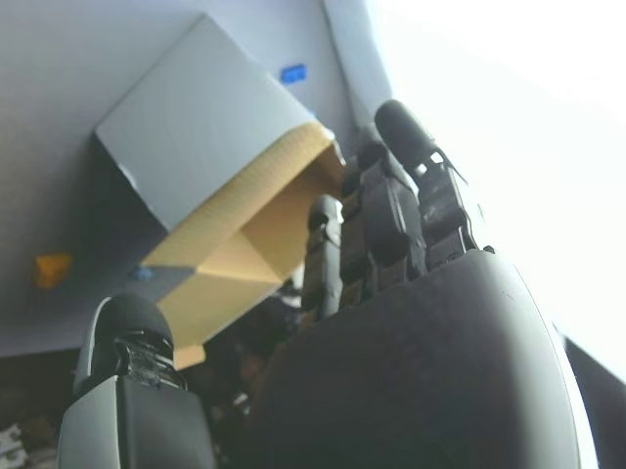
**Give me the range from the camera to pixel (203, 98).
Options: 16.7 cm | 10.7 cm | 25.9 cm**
25.9 cm

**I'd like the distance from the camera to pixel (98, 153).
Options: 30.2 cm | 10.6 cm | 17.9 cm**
30.2 cm

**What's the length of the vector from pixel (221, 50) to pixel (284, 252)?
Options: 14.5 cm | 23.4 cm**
23.4 cm

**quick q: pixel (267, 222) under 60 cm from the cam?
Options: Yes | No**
Yes

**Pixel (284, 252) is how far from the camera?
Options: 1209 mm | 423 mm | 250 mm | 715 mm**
423 mm

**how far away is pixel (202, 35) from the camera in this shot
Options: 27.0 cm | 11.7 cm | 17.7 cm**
27.0 cm

